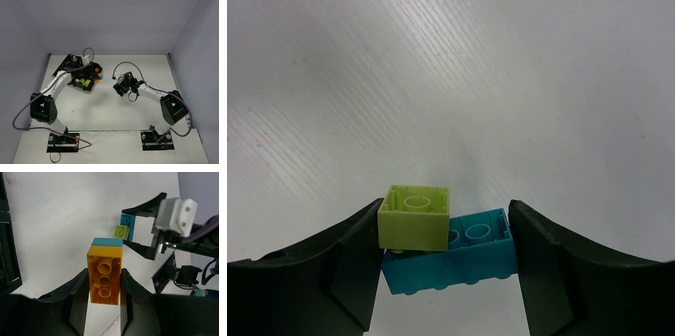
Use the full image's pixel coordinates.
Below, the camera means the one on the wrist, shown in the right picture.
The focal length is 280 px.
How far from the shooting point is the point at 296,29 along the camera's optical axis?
0.581 feet

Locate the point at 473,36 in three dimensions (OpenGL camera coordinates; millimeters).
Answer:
(17, 89, -187)

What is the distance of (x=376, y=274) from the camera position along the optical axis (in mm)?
121

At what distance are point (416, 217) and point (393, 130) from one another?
0.086 m

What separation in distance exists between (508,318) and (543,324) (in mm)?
140

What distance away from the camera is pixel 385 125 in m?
0.189

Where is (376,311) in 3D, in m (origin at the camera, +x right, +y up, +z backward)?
(-0.055, -0.109, -0.206)

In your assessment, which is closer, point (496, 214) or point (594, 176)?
point (496, 214)

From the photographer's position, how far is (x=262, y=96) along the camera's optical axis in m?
0.181

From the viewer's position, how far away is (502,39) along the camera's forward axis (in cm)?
18.8

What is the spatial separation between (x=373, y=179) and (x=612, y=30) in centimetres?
19.9

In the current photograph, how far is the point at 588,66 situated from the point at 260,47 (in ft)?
0.731

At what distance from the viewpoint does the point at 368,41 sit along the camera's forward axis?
0.596 feet

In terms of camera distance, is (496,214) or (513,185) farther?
(513,185)

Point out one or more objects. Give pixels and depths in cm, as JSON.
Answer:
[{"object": "teal brick", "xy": [472, 263], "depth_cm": 12.8}, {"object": "yellow-green brick", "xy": [412, 217], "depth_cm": 12.3}]

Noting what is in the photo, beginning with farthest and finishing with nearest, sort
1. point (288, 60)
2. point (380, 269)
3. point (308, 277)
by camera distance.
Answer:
point (288, 60) → point (380, 269) → point (308, 277)

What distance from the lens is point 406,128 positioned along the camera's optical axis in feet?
0.626

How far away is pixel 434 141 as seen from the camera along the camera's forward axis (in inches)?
7.62
